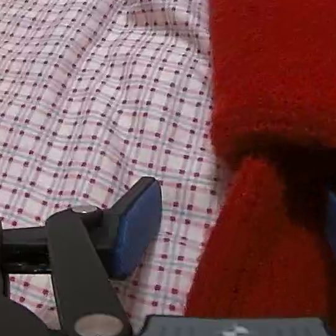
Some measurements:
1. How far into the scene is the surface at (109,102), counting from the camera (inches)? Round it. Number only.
8
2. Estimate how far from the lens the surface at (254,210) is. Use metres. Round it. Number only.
0.14
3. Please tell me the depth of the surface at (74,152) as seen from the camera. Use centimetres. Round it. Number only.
18
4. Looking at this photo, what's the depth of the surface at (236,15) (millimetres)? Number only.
179
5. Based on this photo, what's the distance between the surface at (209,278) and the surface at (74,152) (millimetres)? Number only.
78
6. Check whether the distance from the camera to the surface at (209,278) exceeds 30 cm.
No
